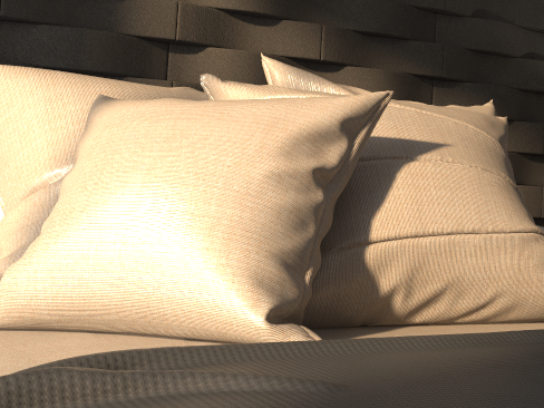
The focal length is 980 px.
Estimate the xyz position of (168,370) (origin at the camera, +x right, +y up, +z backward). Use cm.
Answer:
(-9, -15, -96)

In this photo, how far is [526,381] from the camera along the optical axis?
991 millimetres

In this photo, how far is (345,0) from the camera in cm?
270

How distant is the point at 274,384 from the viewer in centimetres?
95

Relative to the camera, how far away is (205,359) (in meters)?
1.08

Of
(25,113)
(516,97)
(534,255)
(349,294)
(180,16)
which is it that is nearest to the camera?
(349,294)

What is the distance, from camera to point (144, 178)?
1.42 meters

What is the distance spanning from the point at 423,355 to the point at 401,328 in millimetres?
416

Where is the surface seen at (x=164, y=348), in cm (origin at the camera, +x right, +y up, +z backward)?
(-11, -15, -107)

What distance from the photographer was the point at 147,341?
137 centimetres

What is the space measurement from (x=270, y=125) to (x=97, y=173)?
25 cm

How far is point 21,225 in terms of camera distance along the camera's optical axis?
66.1 inches

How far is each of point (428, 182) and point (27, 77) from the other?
0.76 metres

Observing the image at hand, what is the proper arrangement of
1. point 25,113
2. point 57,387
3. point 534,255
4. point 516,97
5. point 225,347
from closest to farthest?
point 57,387, point 225,347, point 534,255, point 25,113, point 516,97

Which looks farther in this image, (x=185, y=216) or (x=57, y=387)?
(x=185, y=216)

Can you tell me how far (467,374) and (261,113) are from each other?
589mm

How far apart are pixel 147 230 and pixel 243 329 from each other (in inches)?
7.5

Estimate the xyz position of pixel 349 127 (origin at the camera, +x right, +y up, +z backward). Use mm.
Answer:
(117, 116, -1503)

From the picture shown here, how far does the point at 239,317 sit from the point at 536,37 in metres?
2.04

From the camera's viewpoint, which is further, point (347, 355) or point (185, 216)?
point (185, 216)

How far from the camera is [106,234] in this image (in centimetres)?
139

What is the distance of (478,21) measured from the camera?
2.87 meters

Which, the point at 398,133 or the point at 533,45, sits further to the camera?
the point at 533,45
